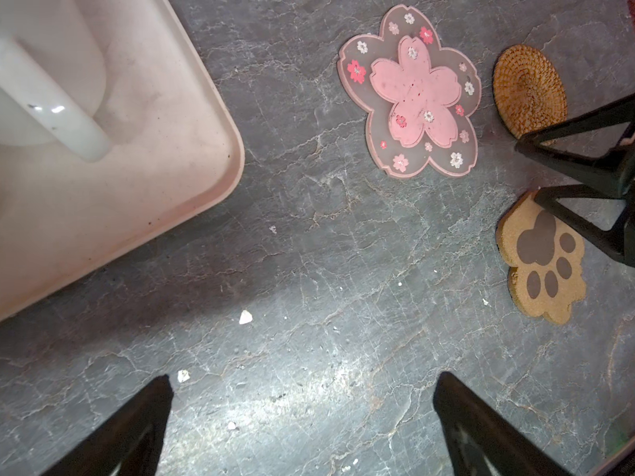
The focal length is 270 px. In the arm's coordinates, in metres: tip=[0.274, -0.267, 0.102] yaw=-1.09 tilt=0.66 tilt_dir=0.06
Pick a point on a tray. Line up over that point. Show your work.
Tray: at (32, 215)
Going straight down, the gripper lands at: (258, 334)
Gap right in the picture ≈ -0.127 m
Gap up in the picture ≈ 0.068 m
Picture right, in the arm's axes = (cos(yaw), sin(yaw)) = (cos(-1.09), sin(-1.09)) = (0.462, -0.887)
Picture up, in the arm's axes = (-sin(yaw), cos(yaw)) = (0.887, 0.462)
Move = gap right × picture right + gap up × picture up = -0.127 × (0.462, -0.887) + 0.068 × (0.887, 0.462) = (0.002, 0.144) m
Target = tip + move = (0.274, -0.267) + (0.002, 0.144) = (0.276, -0.123) m
Length of the move = √(0.002² + 0.144²) = 0.144 m
Lined up before moving (within 0.02 m)? 0.144 ≥ 0.02, so no
